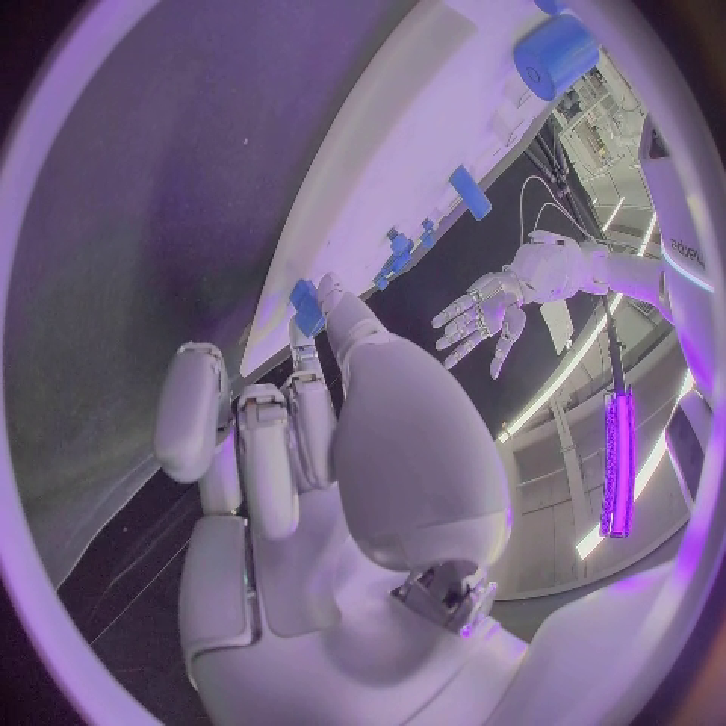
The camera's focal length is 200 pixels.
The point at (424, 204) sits 14.6 centimetres from the camera.
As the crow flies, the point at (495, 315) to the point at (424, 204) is 26.4 centimetres.
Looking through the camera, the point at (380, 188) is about 7.9 centimetres away.
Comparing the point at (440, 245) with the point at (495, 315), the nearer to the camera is the point at (495, 315).
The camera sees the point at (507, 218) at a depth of 59.6 centimetres.
